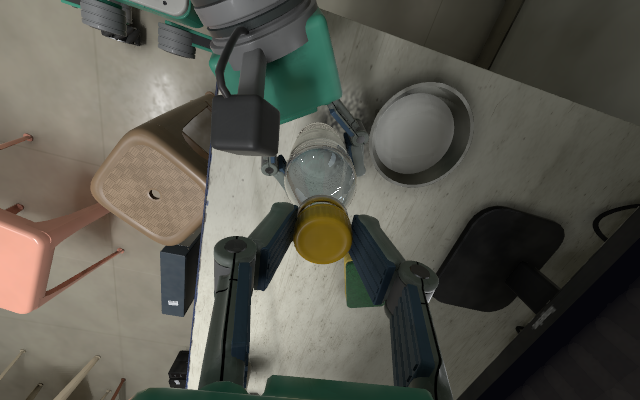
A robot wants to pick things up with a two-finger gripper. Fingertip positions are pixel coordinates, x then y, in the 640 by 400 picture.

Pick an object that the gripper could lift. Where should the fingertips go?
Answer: [[432, 106], [449, 77]]

